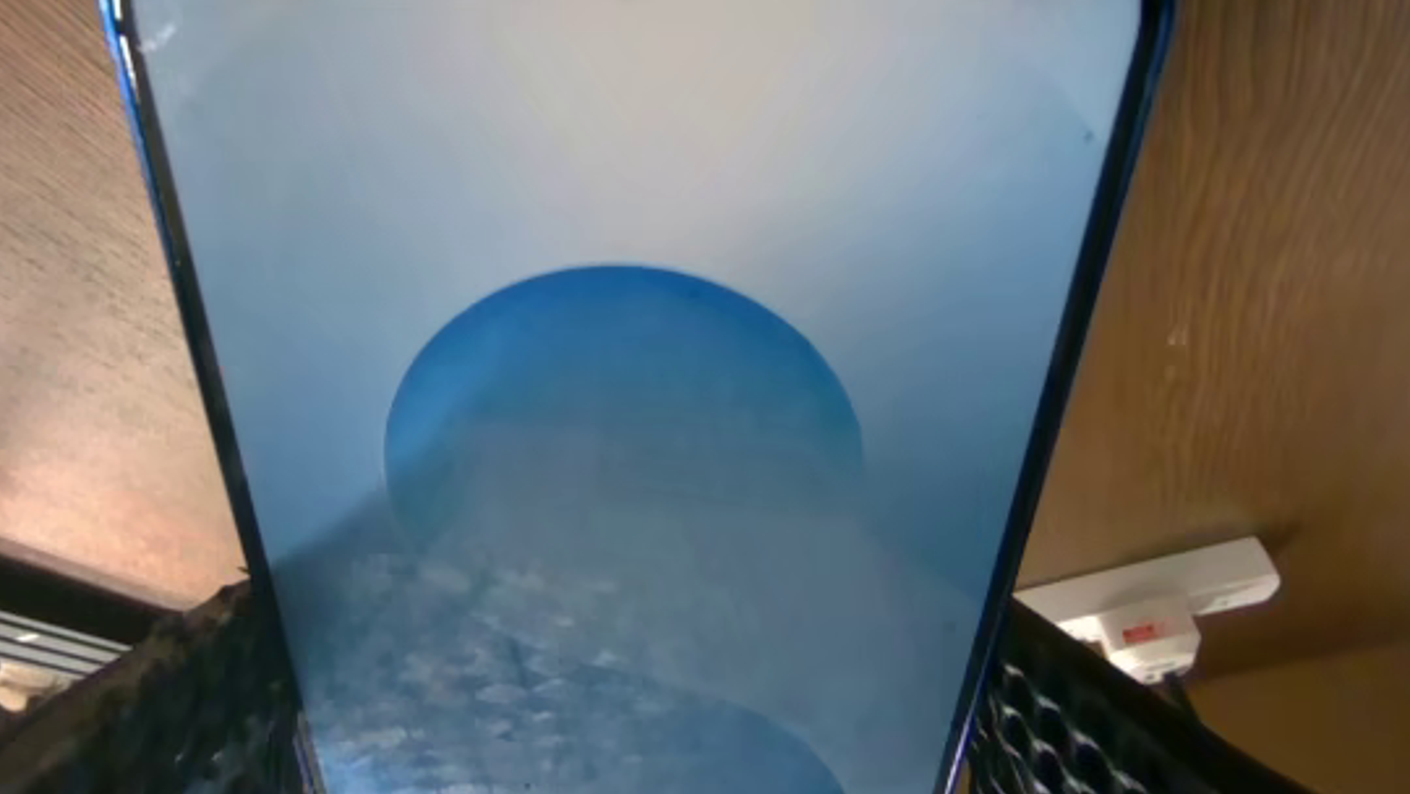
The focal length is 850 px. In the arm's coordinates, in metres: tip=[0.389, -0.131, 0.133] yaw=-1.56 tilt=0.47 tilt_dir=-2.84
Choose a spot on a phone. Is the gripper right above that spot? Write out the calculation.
Phone: at (638, 155)
Spot straight below the gripper: (635, 635)
Error right in the image ≈ 0.003 m
Error up in the image ≈ 0.053 m
Image right, in the arm's axes = (cos(yaw), sin(yaw)) = (cos(-1.56), sin(-1.56)) = (0.011, -1.000)
Image up, in the arm's axes = (-sin(yaw), cos(yaw)) = (1.000, 0.011)
Move = error right × image right + error up × image up = 0.003 × (0.011, -1.000) + 0.053 × (1.000, 0.011) = (0.053, -0.002) m
Goal = tip + move = (0.389, -0.131) + (0.053, -0.002) = (0.442, -0.133) m
Length of the move = √(0.053² + (-0.002)²) = 0.053 m
Lined up (within 0.02 m)? 0.053 ≥ 0.02, so no
